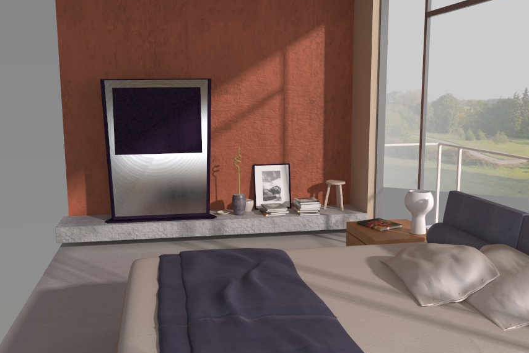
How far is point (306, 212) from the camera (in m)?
6.575
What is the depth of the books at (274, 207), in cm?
653.7
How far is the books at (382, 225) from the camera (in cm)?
464.8
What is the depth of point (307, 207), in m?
6.560
